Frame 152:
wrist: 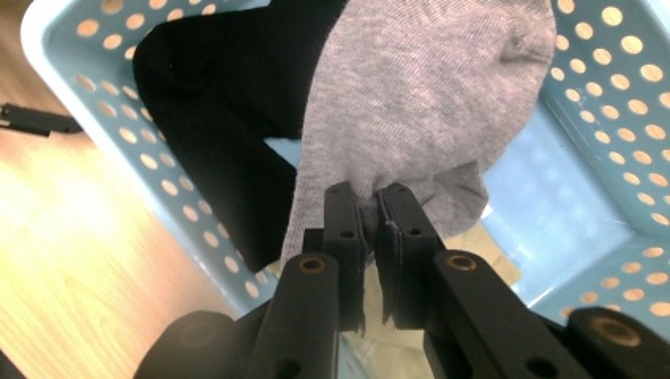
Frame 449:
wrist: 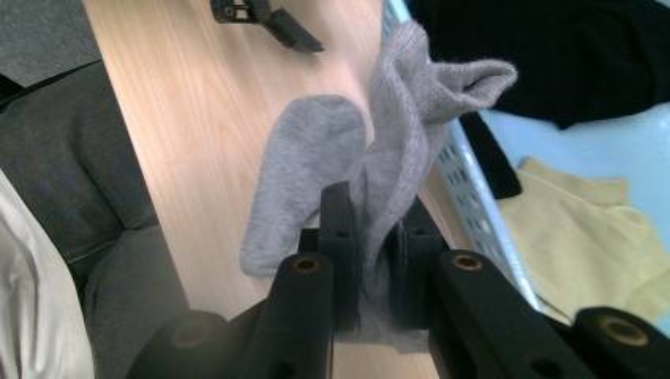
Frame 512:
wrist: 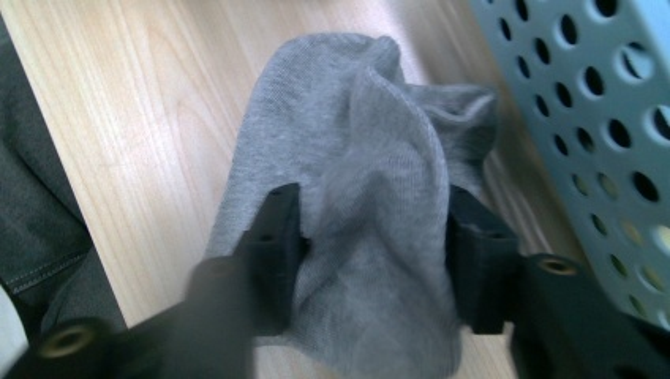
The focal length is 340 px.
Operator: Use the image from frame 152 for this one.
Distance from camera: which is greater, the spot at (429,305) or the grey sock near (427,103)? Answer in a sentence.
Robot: Between the grey sock near (427,103) and the spot at (429,305), the one that lies farther from the camera is the grey sock near (427,103).
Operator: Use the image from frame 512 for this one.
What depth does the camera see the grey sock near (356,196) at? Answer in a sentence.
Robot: The z-distance from the camera to the grey sock near (356,196) is 10.8 cm.
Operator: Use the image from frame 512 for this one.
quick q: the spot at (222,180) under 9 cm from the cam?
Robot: no
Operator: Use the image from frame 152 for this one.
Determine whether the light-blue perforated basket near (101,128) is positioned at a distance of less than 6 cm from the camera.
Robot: no
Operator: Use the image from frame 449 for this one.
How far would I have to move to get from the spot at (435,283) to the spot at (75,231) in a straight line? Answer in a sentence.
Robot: Going straight from the spot at (435,283) to the spot at (75,231) covers 38.7 cm.
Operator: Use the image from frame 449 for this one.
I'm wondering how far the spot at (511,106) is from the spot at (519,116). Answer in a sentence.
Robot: distance from the spot at (519,116) to the spot at (511,106) is roughly 0.9 cm
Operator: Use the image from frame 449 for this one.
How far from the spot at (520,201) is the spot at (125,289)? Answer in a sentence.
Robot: The distance of the spot at (125,289) from the spot at (520,201) is about 35.9 cm.
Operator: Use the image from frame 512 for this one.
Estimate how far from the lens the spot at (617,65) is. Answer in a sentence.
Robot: The estimated depth of the spot at (617,65) from the camera is 7.8 cm.
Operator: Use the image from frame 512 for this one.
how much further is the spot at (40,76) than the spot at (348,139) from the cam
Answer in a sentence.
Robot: Seen from the camera, the spot at (40,76) lies further off than the spot at (348,139) by about 3.8 cm.
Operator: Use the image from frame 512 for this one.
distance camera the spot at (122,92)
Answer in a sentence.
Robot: The distance from the camera to the spot at (122,92) is 16.5 cm.
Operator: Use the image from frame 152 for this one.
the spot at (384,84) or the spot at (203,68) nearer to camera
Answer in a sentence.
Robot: Between the spot at (384,84) and the spot at (203,68), the one more in the foreground is the spot at (384,84).
